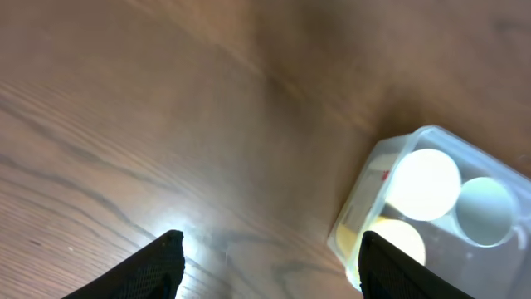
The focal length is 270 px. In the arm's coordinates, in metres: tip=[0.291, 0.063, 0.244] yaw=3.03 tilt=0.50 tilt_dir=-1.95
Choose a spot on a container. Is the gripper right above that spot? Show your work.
Container: at (474, 232)
Spot straight below the gripper: (237, 181)
Error right in the image ≈ 0.260 m
Error up in the image ≈ -0.051 m
Image right, in the arm's axes = (cos(yaw), sin(yaw)) = (cos(3.03), sin(3.03)) = (-0.994, 0.111)
Image up, in the arm's axes = (-sin(yaw), cos(yaw)) = (-0.111, -0.994)
Move = error right × image right + error up × image up = 0.260 × (-0.994, 0.111) + (-0.051) × (-0.111, -0.994) = (-0.253, 0.080) m
Target = tip + move = (0.291, 0.063) + (-0.253, 0.080) = (0.038, 0.143) m
Distance to move = √((-0.253)² + 0.080²) = 0.265 m
Lined up (within 0.02 m)? 0.265 ≥ 0.02, so no
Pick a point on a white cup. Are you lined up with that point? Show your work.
White cup: at (425, 185)
Spot straight below the gripper: (237, 181)
Error right in the image ≈ 0.195 m
Error up in the image ≈ 0.002 m
Image right, in the arm's axes = (cos(yaw), sin(yaw)) = (cos(3.03), sin(3.03)) = (-0.994, 0.111)
Image up, in the arm's axes = (-sin(yaw), cos(yaw)) = (-0.111, -0.994)
Move = error right × image right + error up × image up = 0.195 × (-0.994, 0.111) + 0.002 × (-0.111, -0.994) = (-0.194, 0.020) m
Target = tip + move = (0.291, 0.063) + (-0.194, 0.020) = (0.097, 0.083) m
Distance to move = √((-0.194)² + 0.020²) = 0.195 m
Lined up (within 0.02 m)? 0.195 ≥ 0.02, so no
